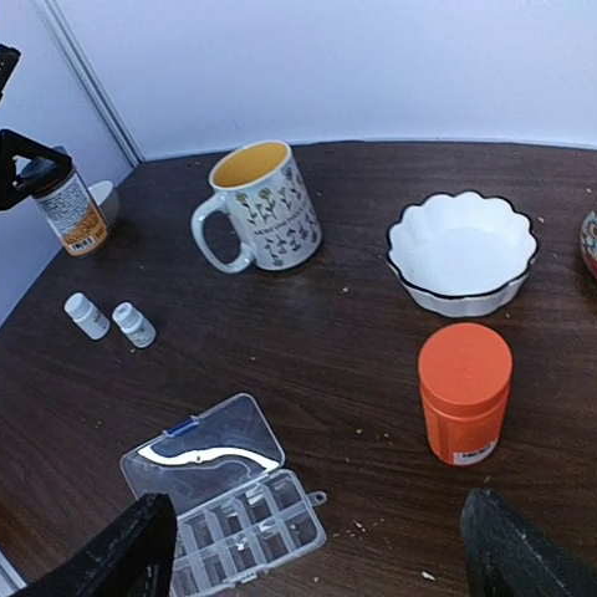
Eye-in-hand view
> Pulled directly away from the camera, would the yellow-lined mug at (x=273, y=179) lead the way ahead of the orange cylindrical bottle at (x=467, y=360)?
yes
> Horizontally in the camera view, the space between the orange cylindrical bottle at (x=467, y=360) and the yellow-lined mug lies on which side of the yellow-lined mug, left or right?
right
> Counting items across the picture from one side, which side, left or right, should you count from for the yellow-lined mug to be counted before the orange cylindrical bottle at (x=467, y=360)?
left
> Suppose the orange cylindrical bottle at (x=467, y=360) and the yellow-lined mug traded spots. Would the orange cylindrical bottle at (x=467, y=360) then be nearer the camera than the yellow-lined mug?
no
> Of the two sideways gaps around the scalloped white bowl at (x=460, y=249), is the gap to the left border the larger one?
yes
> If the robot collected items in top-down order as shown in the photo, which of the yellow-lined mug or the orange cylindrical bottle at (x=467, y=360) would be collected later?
the orange cylindrical bottle
